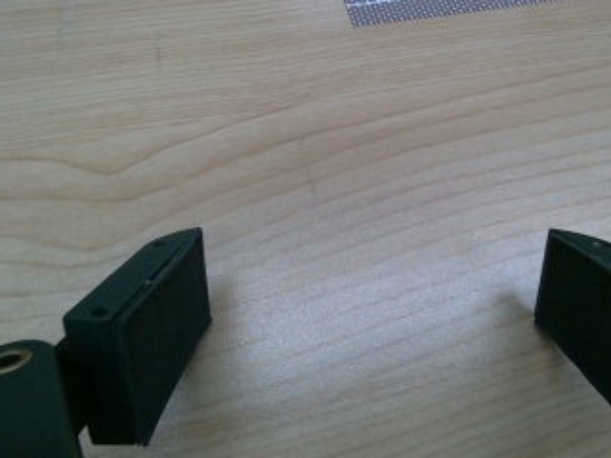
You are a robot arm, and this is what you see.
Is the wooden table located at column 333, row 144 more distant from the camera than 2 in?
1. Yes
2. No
1
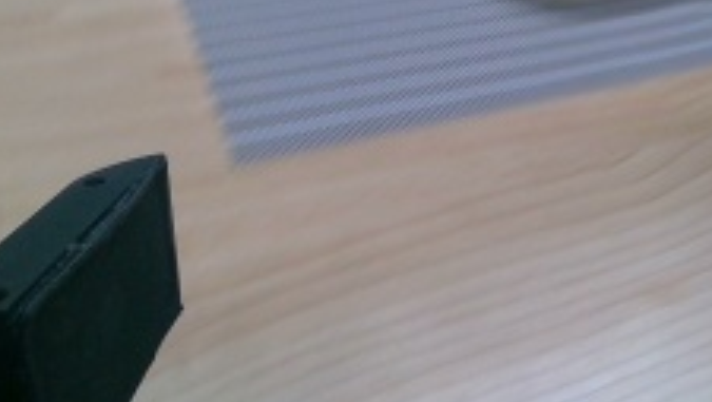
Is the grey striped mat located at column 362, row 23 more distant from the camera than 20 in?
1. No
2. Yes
1
